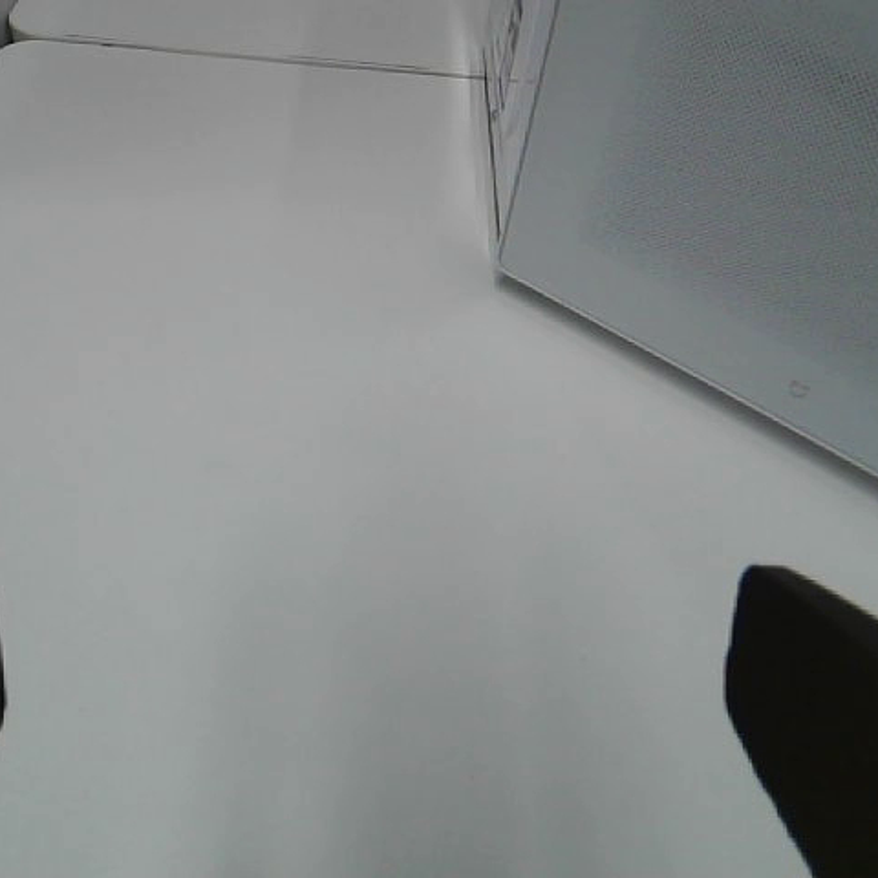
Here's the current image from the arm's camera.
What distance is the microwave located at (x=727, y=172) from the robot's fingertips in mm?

Estimated at 330mm.

